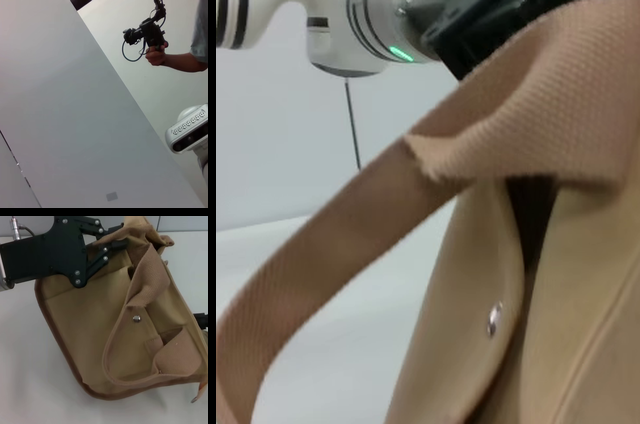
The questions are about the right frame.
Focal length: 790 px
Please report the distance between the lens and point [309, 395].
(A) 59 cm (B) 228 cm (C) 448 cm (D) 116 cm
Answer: (A)
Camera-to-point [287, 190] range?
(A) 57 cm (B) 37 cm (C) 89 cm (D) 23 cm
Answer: (C)
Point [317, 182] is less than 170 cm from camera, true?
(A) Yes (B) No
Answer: (A)
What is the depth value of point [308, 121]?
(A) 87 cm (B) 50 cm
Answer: (A)
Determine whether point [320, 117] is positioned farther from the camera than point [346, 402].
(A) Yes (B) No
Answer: (A)
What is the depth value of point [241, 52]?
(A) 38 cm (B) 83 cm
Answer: (B)
